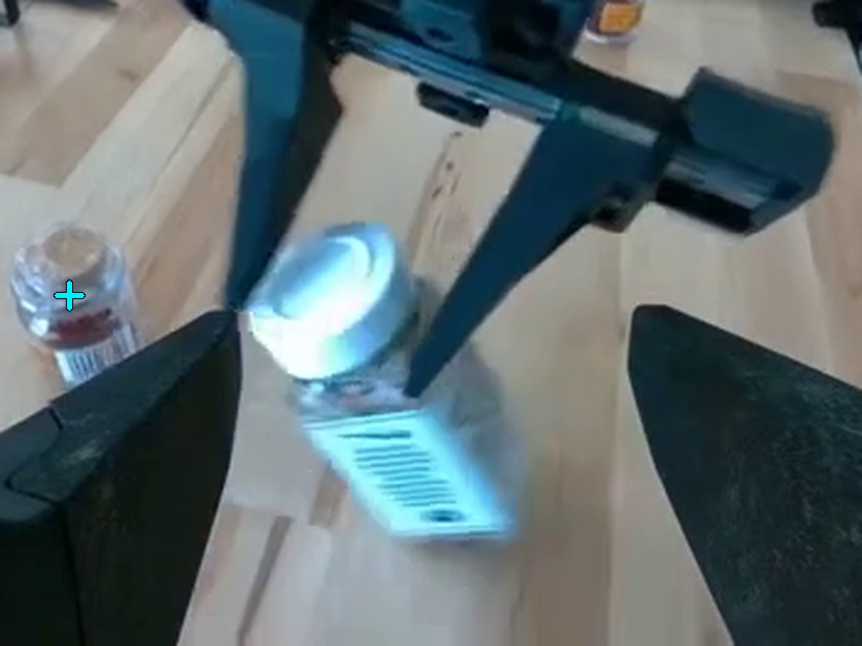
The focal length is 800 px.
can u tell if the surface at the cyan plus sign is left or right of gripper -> Left.
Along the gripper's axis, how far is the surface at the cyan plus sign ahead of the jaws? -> Approx. 14.6 centimetres.
